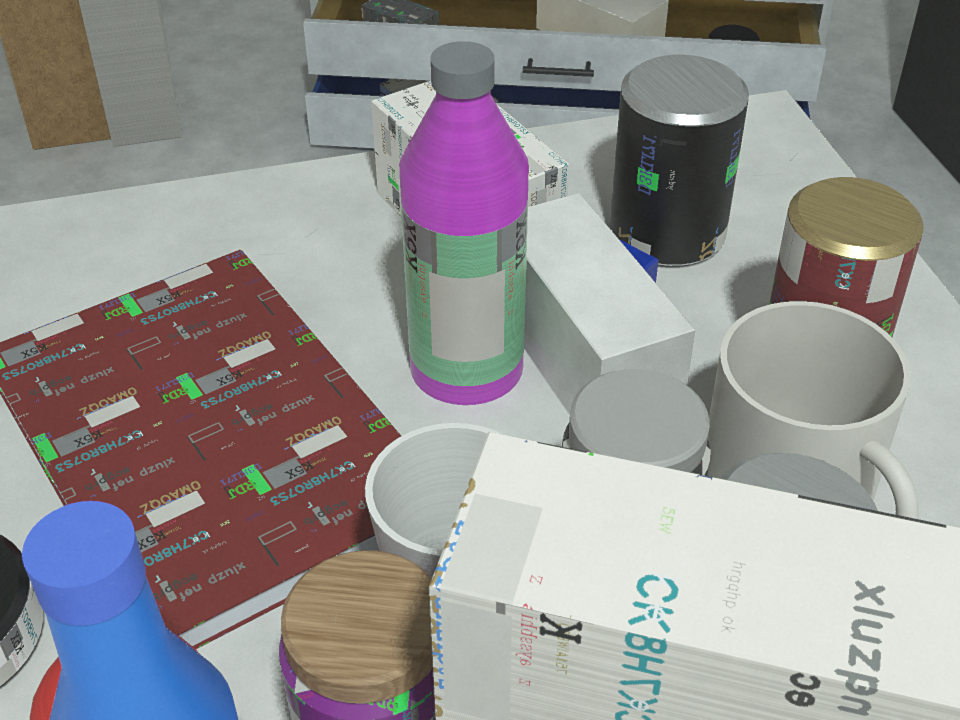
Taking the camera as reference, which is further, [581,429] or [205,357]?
[205,357]

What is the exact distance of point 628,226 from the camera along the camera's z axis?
2.598ft

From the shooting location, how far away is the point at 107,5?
2037 millimetres

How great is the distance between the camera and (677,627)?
0.34 m

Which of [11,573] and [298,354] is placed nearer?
[11,573]

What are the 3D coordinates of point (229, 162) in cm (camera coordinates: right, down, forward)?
(-42.3, -33.3, 217.8)

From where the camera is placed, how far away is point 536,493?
0.38 metres

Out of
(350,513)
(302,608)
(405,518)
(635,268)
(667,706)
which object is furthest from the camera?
(635,268)

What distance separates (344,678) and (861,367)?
32.1cm

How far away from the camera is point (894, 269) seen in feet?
2.06

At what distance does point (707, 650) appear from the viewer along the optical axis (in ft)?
1.11

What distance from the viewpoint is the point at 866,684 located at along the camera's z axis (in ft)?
1.08

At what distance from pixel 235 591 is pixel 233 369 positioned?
0.15 m

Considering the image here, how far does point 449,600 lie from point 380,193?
0.53 meters

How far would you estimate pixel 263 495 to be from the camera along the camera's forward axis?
645 millimetres

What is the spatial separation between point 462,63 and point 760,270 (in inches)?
11.14

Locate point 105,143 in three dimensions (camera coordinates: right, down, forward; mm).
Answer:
(-644, -372, 2220)
